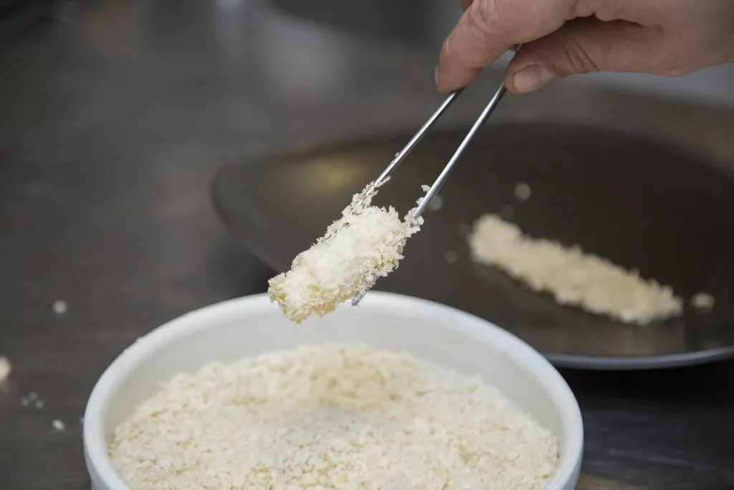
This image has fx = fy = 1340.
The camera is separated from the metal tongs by 16.3 inches.
